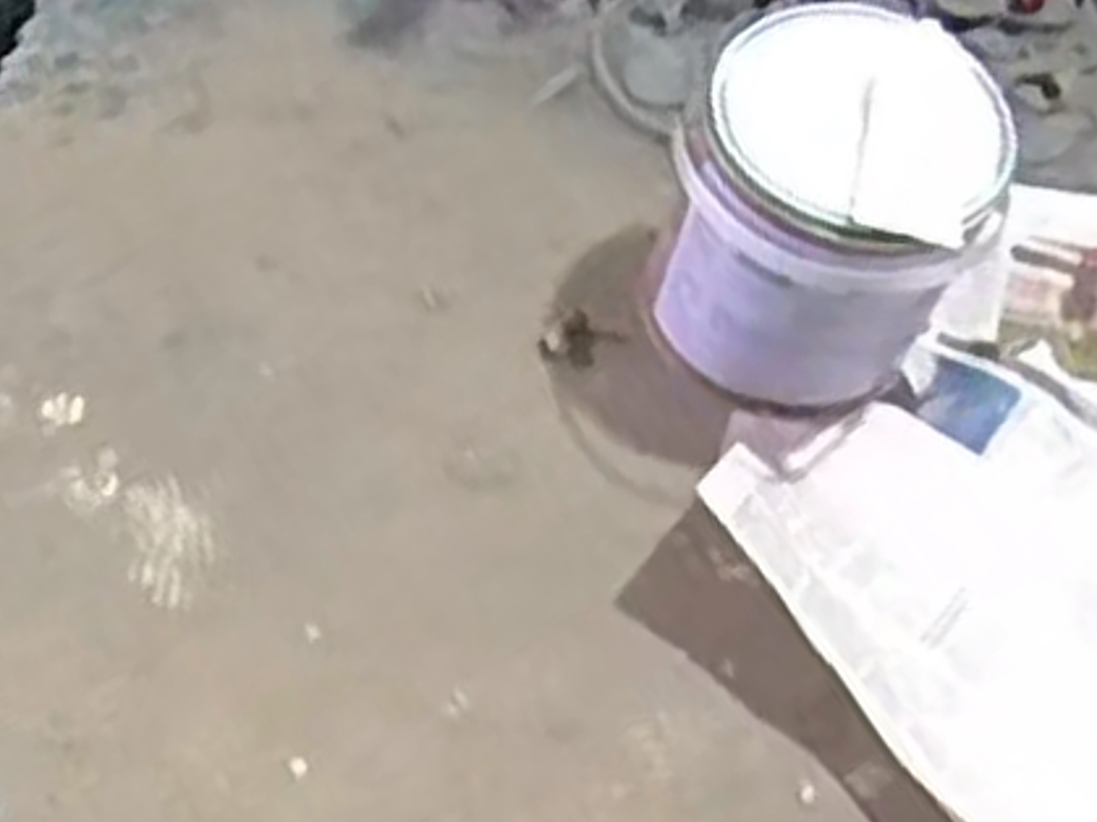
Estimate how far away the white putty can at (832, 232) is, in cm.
93.5
